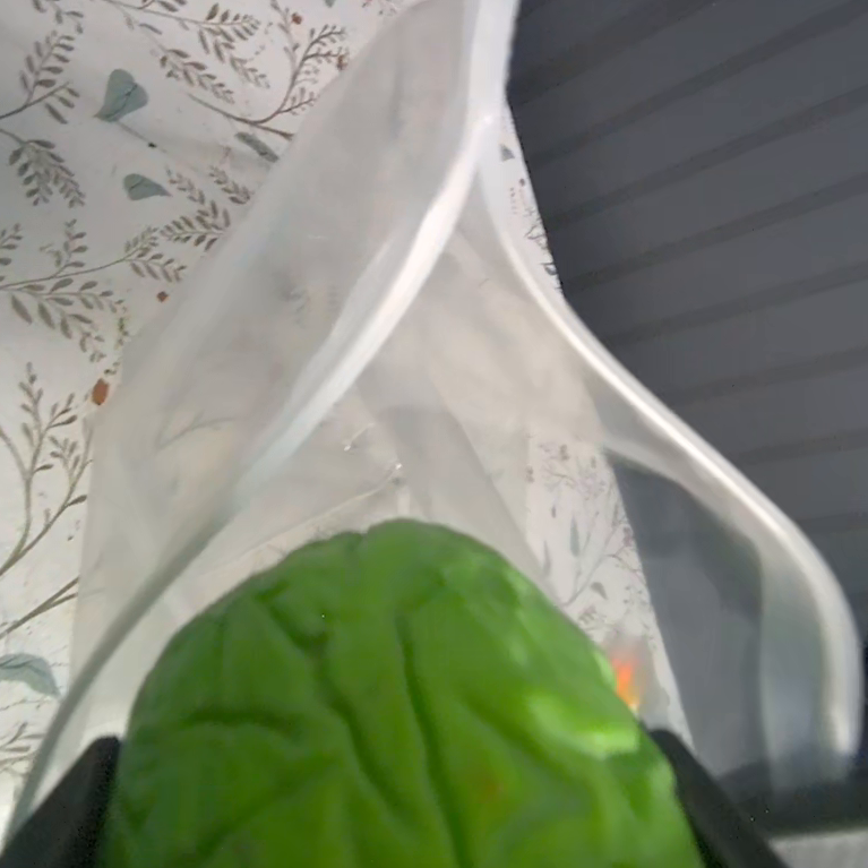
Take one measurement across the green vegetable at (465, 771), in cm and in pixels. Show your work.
Actual span ≈ 5.3 cm
Edge pixels: (118, 771), (669, 771)
Span in the image = 669 - 118 = 551 px
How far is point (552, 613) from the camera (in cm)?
8.0
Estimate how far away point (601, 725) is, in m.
0.071
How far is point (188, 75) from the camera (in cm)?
36.7
